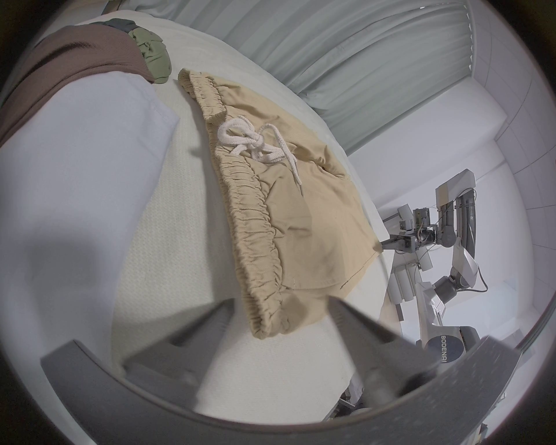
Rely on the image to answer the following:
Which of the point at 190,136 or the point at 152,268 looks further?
the point at 190,136

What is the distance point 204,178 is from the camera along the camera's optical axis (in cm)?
11.3

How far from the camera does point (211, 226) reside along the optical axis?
10.0 centimetres

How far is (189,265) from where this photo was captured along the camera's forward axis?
78mm

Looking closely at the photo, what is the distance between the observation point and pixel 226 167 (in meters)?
0.115

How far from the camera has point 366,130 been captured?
159.9 cm

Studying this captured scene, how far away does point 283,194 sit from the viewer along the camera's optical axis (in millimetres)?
138

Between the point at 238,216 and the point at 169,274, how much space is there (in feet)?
0.184

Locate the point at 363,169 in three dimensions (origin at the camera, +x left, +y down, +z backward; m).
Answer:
(-1.216, -0.749, -1.884)

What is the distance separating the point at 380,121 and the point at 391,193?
99.2cm

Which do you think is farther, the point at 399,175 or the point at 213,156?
the point at 399,175

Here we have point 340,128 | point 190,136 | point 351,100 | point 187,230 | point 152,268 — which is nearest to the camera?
point 152,268

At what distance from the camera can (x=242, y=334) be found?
8.6 centimetres

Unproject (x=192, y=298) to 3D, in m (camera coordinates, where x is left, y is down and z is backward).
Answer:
(0.047, 0.042, -0.071)

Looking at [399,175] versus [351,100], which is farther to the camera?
[399,175]

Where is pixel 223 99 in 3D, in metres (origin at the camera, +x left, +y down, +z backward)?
(0.063, -0.145, -0.140)

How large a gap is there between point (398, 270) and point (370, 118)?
2171 mm

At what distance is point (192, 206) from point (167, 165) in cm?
4.0

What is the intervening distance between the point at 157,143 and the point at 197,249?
8.0 centimetres

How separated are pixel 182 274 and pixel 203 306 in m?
0.022

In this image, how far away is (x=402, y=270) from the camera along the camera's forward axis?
1787mm

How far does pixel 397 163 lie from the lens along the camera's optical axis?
157.5 centimetres

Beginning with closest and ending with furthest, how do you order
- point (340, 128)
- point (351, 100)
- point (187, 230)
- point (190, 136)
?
point (187, 230) < point (190, 136) < point (351, 100) < point (340, 128)
